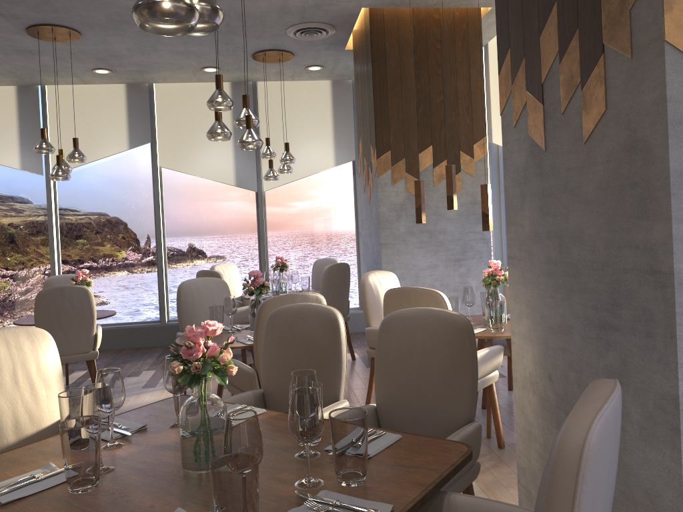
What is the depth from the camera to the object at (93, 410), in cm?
168.0
